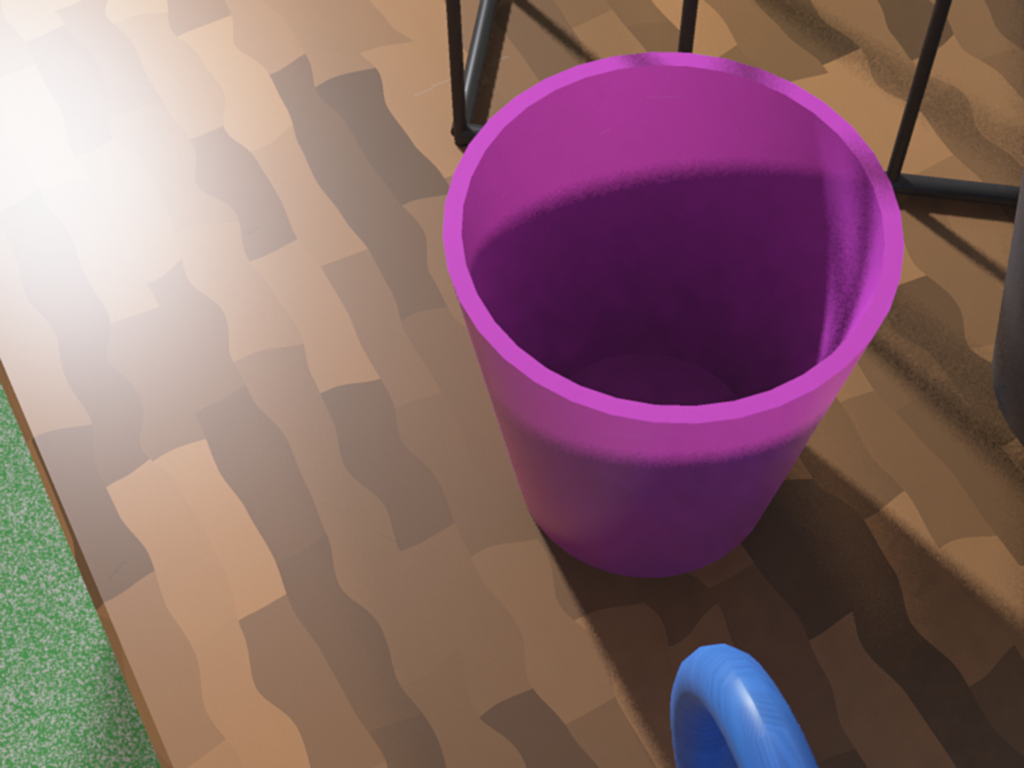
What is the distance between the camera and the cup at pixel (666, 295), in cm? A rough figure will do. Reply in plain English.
Estimated at 33 cm.

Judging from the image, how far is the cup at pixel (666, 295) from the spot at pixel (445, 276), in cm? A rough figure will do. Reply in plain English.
Estimated: 5 cm.

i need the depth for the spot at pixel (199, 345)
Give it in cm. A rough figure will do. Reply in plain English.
Its depth is about 35 cm.

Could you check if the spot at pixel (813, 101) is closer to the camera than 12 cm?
No

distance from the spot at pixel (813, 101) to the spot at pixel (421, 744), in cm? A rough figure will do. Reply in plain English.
Estimated: 13 cm.

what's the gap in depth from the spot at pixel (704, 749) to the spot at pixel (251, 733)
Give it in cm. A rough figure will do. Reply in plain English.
The spot at pixel (251, 733) is 5 cm farther back.

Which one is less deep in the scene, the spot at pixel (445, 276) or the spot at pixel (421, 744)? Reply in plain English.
The spot at pixel (421, 744) is nearer the lens.

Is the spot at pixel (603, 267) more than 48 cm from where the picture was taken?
No

